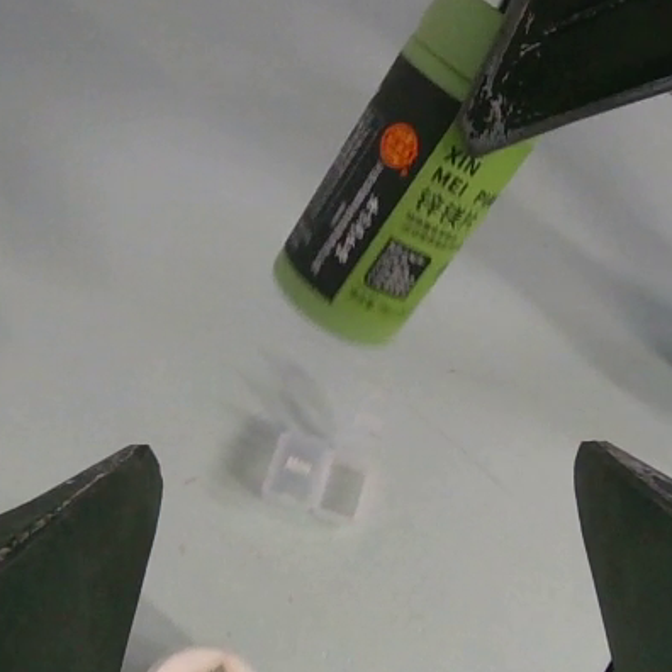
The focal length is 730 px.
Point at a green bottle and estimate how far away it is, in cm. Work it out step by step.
Pixel: (406, 196)
Endpoints: (353, 131), (485, 213)
Size in pixels = √((485 - 353)² + (213 - 131)²) = 155 px
True size ≈ 4.8 cm
Depth = focal length × true size / size in pixels = 730 × 4.8 / 155 = 22.6 cm
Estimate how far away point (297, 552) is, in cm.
39.6
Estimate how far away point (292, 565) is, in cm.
39.2
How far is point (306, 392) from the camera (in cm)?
44.2
